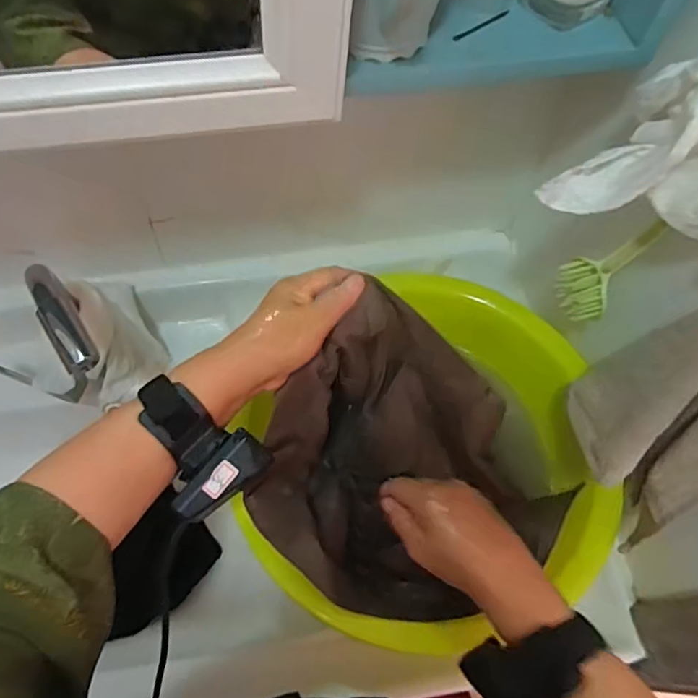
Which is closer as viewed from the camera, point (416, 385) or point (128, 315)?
point (416, 385)

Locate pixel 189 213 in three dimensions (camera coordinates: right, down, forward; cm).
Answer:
(-18.9, -15.8, 65.6)

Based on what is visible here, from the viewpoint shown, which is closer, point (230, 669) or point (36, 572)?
point (36, 572)

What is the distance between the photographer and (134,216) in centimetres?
61.0

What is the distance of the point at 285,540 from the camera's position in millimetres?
476

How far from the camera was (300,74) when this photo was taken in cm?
33.3

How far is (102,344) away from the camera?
56.3 cm

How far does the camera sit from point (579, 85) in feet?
1.710

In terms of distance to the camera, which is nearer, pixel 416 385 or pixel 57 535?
pixel 57 535

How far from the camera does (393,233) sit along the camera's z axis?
2.440 ft

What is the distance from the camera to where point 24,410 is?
28.54 inches

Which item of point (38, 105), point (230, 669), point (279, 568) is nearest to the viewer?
point (38, 105)

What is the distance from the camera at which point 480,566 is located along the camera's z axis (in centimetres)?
38.3

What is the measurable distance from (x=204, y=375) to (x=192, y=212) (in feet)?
1.149

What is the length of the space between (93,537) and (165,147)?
16.70 inches

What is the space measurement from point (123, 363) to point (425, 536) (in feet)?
1.284

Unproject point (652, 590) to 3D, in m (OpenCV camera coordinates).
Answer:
(0.270, 0.218, 0.539)

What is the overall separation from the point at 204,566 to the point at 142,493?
1.174 feet

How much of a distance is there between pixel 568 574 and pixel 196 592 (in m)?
0.421

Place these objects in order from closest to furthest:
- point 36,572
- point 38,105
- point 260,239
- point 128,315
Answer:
1. point 36,572
2. point 38,105
3. point 128,315
4. point 260,239

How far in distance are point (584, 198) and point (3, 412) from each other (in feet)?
2.298

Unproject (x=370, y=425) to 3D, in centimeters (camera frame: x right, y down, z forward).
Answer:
(1.6, 6.6, 49.0)

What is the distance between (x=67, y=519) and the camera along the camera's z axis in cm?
32.3
